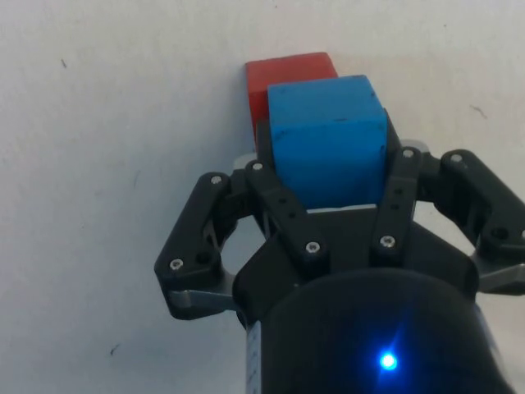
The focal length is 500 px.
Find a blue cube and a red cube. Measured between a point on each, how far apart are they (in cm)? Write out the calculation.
Blue cube: pixel (328, 140), depth: about 19.2 cm
Red cube: pixel (286, 71), depth: about 27.2 cm
Difference in the image plane: about 4.9 cm
Depth difference = 27.2 - 19.2 = 8.0 cm
Distance = sqrt(difference in the image plane^2 + depth difference^2) = sqrt(4.9^2 + 8.0^2) = 9.4 cm
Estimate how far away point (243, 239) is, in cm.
37.0
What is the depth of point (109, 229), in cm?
35.9
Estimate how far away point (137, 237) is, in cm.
36.4
